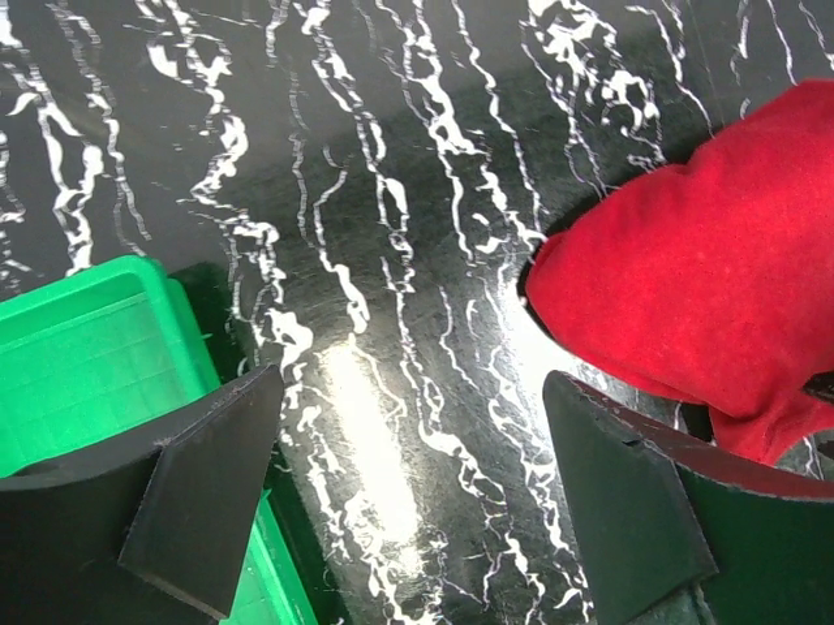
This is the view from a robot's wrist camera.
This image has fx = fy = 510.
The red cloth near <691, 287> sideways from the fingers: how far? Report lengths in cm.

From here, 16.8 centimeters right.

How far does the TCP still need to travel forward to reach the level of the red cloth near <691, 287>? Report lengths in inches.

Close to 5.3 inches.

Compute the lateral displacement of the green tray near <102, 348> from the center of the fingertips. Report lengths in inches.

For the green tray near <102, 348>: 9.4 inches left.

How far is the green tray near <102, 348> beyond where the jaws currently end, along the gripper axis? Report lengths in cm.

Approx. 14.6 centimeters.

